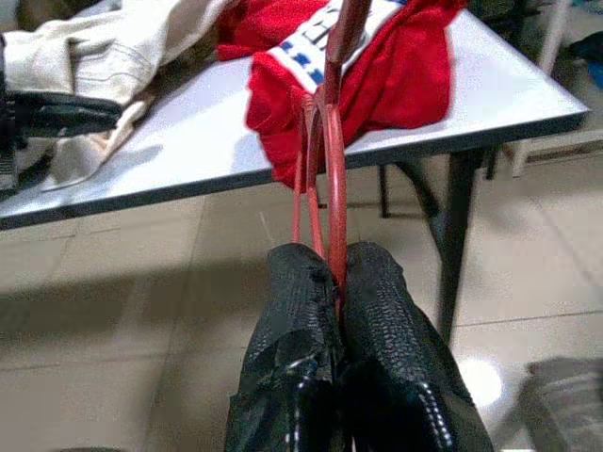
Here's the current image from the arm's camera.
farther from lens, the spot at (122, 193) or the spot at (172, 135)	spot at (172, 135)
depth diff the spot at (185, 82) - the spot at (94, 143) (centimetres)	11.0
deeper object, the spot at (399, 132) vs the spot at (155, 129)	spot at (155, 129)
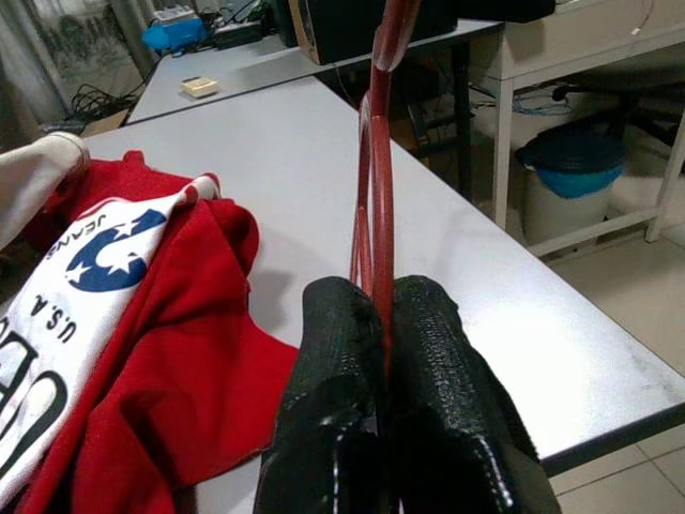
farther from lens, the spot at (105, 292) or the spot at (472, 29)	spot at (472, 29)
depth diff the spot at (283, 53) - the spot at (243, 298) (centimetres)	83.0
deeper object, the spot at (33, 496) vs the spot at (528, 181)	spot at (528, 181)
